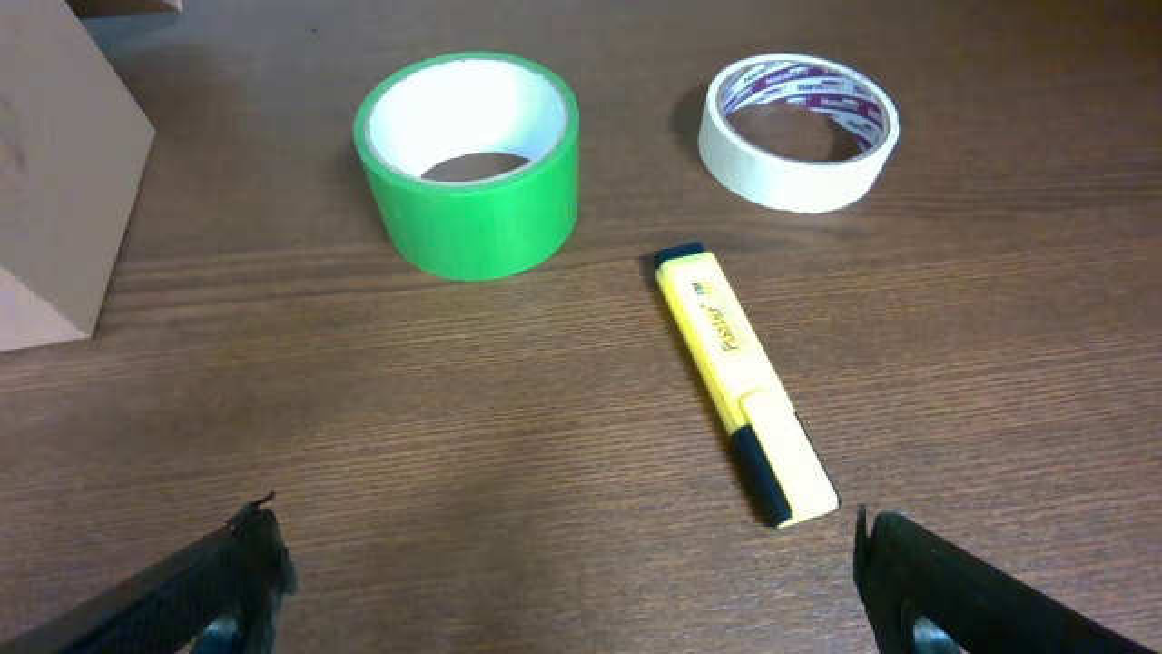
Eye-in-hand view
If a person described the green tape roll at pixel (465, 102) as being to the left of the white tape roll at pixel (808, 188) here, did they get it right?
yes
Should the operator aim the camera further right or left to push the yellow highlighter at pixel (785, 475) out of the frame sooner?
left
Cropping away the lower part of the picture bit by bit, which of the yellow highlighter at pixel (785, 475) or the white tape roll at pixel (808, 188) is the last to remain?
the white tape roll
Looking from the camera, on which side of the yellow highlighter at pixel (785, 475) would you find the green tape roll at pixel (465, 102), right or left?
left
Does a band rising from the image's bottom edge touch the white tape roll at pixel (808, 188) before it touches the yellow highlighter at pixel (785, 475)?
no
